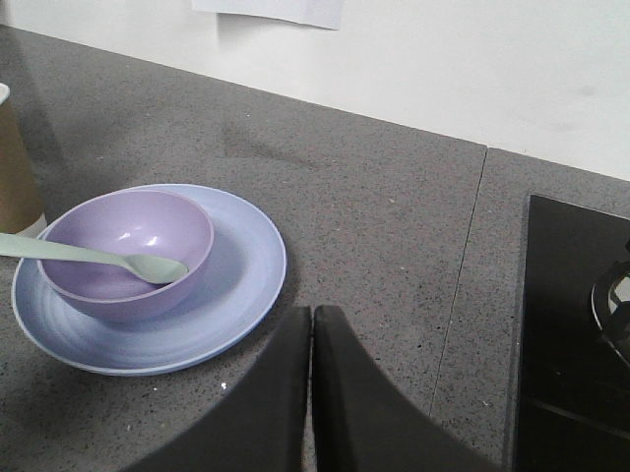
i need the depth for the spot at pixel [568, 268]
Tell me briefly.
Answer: The distance between the lens and the spot at pixel [568, 268] is 496 mm.
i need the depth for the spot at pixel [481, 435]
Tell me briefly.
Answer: The distance between the lens and the spot at pixel [481, 435] is 356 mm.
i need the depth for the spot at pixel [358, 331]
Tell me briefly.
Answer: The distance between the lens and the spot at pixel [358, 331] is 417 mm.
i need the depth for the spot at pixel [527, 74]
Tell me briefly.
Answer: The distance between the lens and the spot at pixel [527, 74] is 616 mm.
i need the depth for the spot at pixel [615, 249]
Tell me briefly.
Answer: The distance between the lens and the spot at pixel [615, 249] is 525 mm.
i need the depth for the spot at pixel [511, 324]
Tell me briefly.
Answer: The distance between the lens and the spot at pixel [511, 324] is 438 mm.
